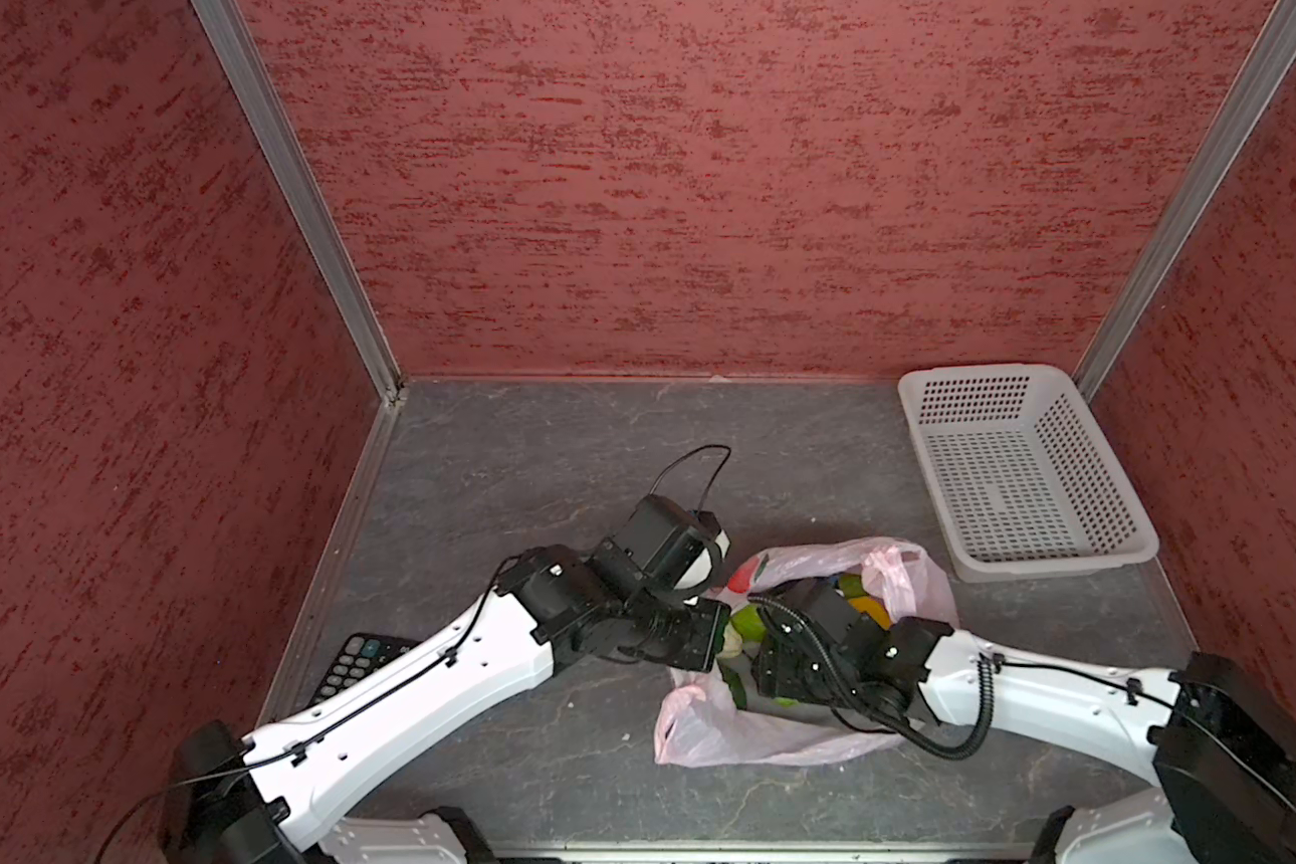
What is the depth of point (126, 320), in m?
0.706
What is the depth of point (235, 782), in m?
0.455
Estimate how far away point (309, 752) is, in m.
0.421
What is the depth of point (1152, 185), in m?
1.000
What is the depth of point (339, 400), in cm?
112.3
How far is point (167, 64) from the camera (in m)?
0.768
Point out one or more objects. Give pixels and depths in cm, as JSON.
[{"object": "pink printed plastic bag", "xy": [701, 721], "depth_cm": 67.1}, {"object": "white perforated plastic basket", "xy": [1019, 469], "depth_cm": 112.2}]
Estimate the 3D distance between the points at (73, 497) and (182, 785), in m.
0.375
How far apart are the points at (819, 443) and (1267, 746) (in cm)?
74.1
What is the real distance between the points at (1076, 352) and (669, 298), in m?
0.698
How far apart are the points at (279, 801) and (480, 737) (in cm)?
48.4
